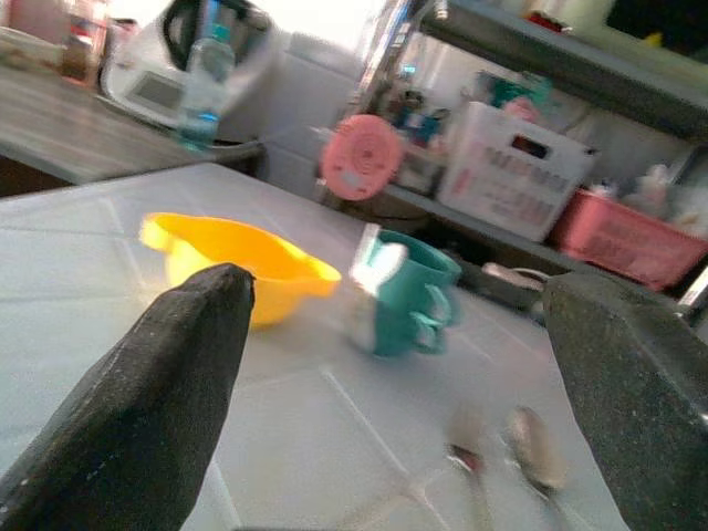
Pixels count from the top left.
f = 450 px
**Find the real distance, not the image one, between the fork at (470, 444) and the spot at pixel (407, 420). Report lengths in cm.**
Around 4.7 centimetres.

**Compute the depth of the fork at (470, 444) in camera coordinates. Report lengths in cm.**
The depth is 31.5 centimetres.

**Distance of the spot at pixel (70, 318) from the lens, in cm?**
Estimated at 28.1 centimetres.

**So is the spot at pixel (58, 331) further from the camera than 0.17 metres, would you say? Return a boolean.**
True

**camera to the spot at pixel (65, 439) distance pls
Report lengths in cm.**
5.3 centimetres, roughly.

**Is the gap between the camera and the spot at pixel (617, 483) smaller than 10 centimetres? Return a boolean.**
True

